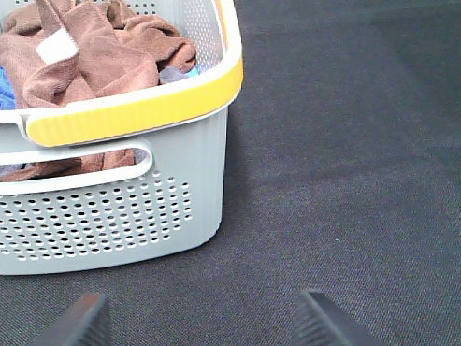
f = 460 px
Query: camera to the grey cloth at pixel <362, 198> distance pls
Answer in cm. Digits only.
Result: 46.4
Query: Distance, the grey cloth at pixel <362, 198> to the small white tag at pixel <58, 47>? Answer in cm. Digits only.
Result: 33.2
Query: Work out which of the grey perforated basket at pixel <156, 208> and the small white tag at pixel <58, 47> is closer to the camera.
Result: grey perforated basket
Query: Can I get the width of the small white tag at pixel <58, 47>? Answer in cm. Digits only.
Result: 3.5
